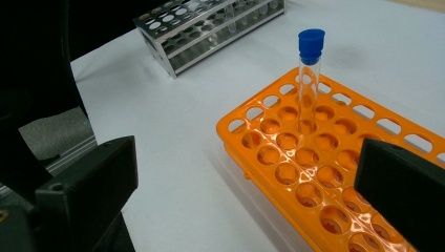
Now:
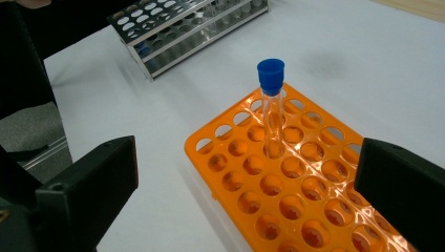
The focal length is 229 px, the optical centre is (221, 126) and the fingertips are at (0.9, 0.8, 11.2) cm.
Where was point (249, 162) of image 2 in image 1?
[282, 139]
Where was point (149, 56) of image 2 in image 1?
[174, 52]
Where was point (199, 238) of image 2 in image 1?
[233, 218]
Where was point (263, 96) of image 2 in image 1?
[302, 66]
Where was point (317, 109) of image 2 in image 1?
[345, 90]
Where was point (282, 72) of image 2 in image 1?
[323, 39]
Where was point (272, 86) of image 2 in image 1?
[311, 53]
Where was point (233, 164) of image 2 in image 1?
[267, 141]
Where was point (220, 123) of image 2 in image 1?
[251, 105]
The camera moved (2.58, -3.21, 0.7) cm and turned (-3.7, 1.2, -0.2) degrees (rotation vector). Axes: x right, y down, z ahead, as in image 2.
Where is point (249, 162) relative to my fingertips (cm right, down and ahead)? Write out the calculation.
Match in image 1: (282, 139)
Lens distortion: small
Without the rotation = (282, 139) rotated by (3.7, -1.2, 0.2) degrees = (277, 124)
Parallax in y = 124 - 162 = -38 px
Pixels from centre = 124 - 126 = -2 px
Depth = (focal length * move down - pixels from centre * move ahead) / parallax = (229 * (-3.21) - (-2) * 0.7) / (-38) = (-735.09 - (-1.4)) / (-38) = -733.69 / (-38) = 19.3 cm
Right of the camera = (x - centre x) * depth / focal length = (249 - 221) * 19.3 / 229 = 2.4 cm
Down from the camera = (y - centre y) * depth / focal length = (162 - 126) * 19.3 / 229 = 3.0 cm
From the fingertips = (right, down, depth) - fingertips = (2.4, 3.0, 19.3) - (0.9, 0.8, 11.2) = (1.5, 2.2, 8.1) cm
If I closed now, would that point be between the fingertips? no
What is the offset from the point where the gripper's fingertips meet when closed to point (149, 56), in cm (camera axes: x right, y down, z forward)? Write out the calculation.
Match in image 1: (174, 52)
Lens distortion: small
Without the rotation = (174, 52) rotated by (3.7, -1.2, 0.2) degrees = (168, 35)
Parallax in y = 35 - 56 = -21 px
Pixels from centre = 35 - 126 = -91 px
Depth = (focal length * move down - pixels from centre * move ahead) / parallax = (229 * (-3.21) - (-91) * 0.7) / (-21) = (-735.09 - (-63.7)) / (-21) = -671.39 / (-21) = 32.0 cm
Right of the camera ≈ -10.2 cm
Down from the camera ≈ -9.9 cm
From the fingertips = (right, down, depth) - fingertips = (-10.2, -9.9, 32.0) - (0.9, 0.8, 11.2) = (-11.1, -10.7, 20.8) cm
If I closed now, would that point be between the fingertips? no
